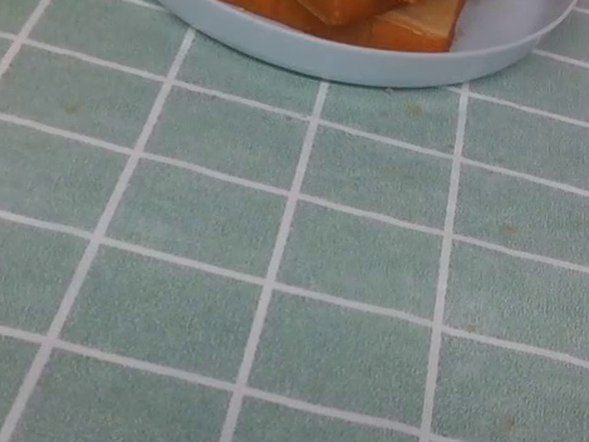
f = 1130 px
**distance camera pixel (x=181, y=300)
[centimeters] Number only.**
30.1

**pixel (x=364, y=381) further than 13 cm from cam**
Yes.

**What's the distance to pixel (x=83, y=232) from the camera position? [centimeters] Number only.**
31.3

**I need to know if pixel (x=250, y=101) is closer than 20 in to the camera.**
Yes.

